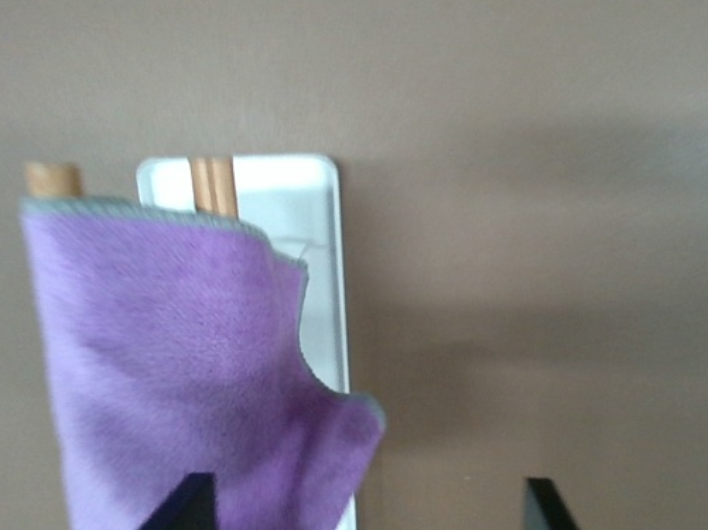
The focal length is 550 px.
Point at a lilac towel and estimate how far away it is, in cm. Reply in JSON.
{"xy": [180, 375], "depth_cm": 17.7}
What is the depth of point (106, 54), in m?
0.28
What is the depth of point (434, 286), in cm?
29.9
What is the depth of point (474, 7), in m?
0.26
